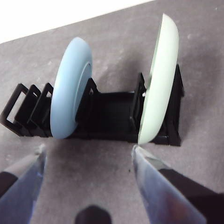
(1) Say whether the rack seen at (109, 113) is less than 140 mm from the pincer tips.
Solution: nope
